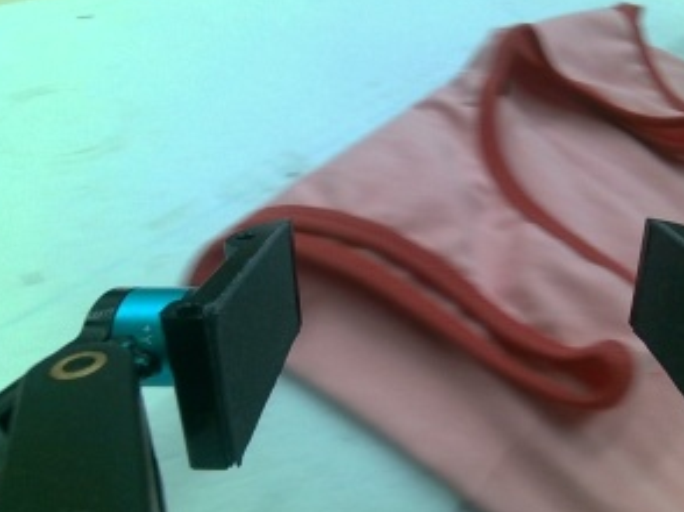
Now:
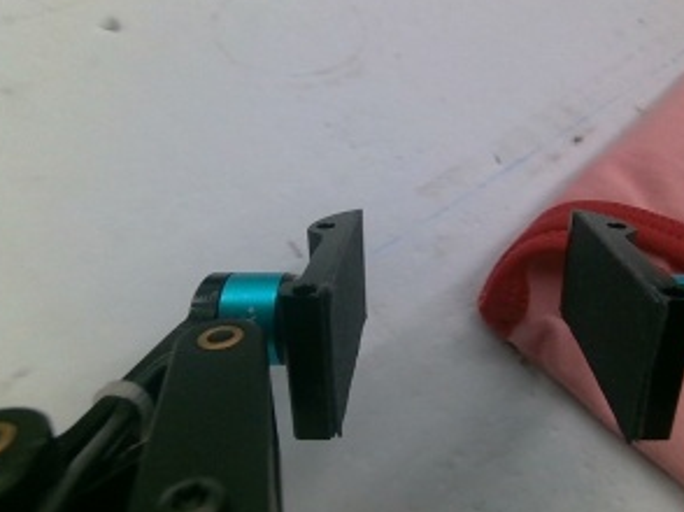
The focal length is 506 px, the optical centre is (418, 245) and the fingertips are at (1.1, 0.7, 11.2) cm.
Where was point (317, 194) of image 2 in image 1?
[58, 237]
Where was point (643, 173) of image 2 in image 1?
[322, 184]
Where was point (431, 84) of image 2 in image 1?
[178, 149]
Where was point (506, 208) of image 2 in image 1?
[216, 229]
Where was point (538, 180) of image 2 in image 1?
[249, 206]
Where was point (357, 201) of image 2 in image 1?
[93, 238]
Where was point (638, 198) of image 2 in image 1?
[313, 200]
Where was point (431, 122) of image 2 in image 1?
[171, 175]
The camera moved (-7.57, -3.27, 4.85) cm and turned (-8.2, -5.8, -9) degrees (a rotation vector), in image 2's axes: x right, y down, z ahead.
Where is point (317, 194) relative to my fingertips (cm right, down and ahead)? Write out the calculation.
In image 1: (58, 237)
Lens distortion: small
Without the rotation = (58, 237) rotated by (8.2, 5.8, 9) degrees = (135, 117)
Shift in x = 135 - 317 = -182 px
Pixels from centre = 135 - 418 = -283 px
Depth = (focal length * move right - pixels from centre * move ahead) / shift = (506 * (-7.57) - (-283) * 4.85) / (-182) = (-3830.42 - (-1372.55)) / (-182) = -2457.87 / (-182) = 13.5 cm
Right of the camera = (x - centre x) * depth / focal length = (317 - 418) * 13.5 / 506 = -2.7 cm
Down from the camera = (y - centre y) * depth / focal length = (194 - 245) * 13.5 / 506 = -1.4 cm
From the fingertips = (right, down, depth) - fingertips = (-2.7, -1.4, 13.5) - (1.1, 0.7, 11.2) = (-3.8, -2.1, 2.3) cm
Is that point where the fingertips would close? no
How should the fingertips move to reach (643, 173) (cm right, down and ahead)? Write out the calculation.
In image 1: (322, 184)
Lens distortion: small
Without the rotation = (322, 184) rotated by (8.2, 5.8, 9) degrees = (389, 100)
Shift in x = 389 - 643 = -254 px
Pixels from centre = 389 - 418 = -29 px
Depth = (focal length * move right - pixels from centre * move ahead) / shift = (506 * (-7.57) - (-29) * 4.85) / (-254) = (-3830.42 - (-140.65)) / (-254) = -3689.77 / (-254) = 14.5 cm
Right of the camera = (x - centre x) * depth / focal length = (643 - 418) * 14.5 / 506 = 6.4 cm
Down from the camera = (y - centre y) * depth / focal length = (173 - 245) * 14.5 / 506 = -2.1 cm
From the fingertips = (right, down, depth) - fingertips = (6.4, -2.1, 14.5) - (1.1, 0.7, 11.2) = (5.3, -2.8, 3.3) cm
Is that point where the fingertips would close? no
